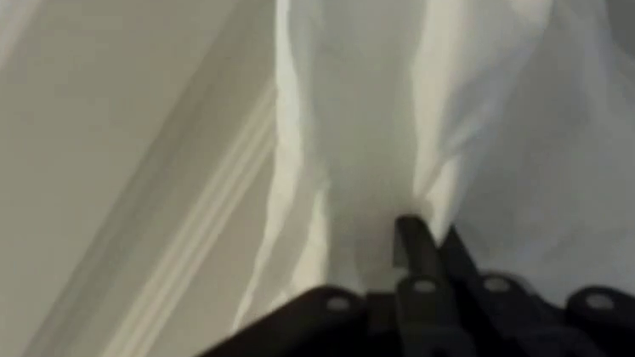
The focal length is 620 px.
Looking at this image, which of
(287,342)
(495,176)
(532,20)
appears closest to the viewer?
(287,342)

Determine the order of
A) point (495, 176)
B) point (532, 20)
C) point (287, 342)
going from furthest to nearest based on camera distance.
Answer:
point (495, 176) → point (532, 20) → point (287, 342)

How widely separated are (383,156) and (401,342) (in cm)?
7.5

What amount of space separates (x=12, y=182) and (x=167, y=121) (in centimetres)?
4.8

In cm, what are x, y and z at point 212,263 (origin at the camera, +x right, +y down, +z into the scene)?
(-3.2, 2.6, 18.9)

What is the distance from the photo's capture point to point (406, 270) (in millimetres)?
144

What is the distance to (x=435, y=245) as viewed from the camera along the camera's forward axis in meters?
0.148

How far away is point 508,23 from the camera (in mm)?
155

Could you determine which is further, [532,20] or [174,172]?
[174,172]

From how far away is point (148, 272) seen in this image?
0.188m

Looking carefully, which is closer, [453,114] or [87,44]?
[453,114]

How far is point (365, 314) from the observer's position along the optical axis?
11.9 centimetres

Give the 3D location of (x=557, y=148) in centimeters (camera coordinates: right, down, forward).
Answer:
(6.8, -0.8, 17.6)

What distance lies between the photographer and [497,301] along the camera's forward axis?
0.398 feet

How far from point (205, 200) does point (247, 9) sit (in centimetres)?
5.8

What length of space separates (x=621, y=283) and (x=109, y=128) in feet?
0.510

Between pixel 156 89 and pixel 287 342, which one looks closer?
pixel 287 342

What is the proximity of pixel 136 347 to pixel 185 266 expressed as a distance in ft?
0.095

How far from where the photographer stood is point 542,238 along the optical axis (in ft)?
0.582

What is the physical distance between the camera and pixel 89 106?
182 millimetres

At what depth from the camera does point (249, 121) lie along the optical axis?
18.8 centimetres

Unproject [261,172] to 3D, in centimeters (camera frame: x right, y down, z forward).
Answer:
(-1.7, -0.2, 18.9)

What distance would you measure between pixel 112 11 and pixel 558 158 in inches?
5.29
